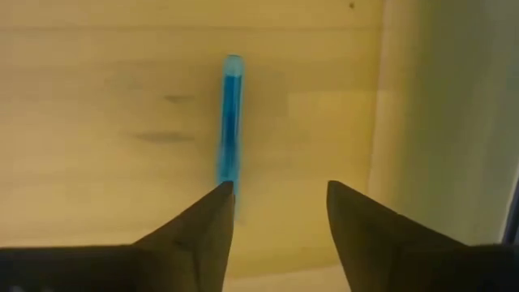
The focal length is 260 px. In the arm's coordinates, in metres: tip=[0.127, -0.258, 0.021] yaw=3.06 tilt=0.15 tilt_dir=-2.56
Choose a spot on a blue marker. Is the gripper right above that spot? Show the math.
Blue marker: at (228, 171)
Spot straight below the gripper: (267, 164)
Error right in the image ≈ -0.022 m
Error up in the image ≈ -0.003 m
Image right, in the arm's axes = (cos(yaw), sin(yaw)) = (cos(3.06), sin(3.06)) = (-0.997, 0.082)
Image up, in the arm's axes = (-sin(yaw), cos(yaw)) = (-0.082, -0.997)
Move = error right * image right + error up * image up = -0.022 * (-0.997, 0.082) + (-0.003) * (-0.082, -0.997) = (0.022, 0.001) m
Target = tip + move = (0.127, -0.258) + (0.022, 0.001) = (0.149, -0.257) m
Distance to move = sqrt(0.022^2 + 0.001^2) = 0.022 m
Lined up (within 0.02 m)? 0.022 >= 0.02, so no
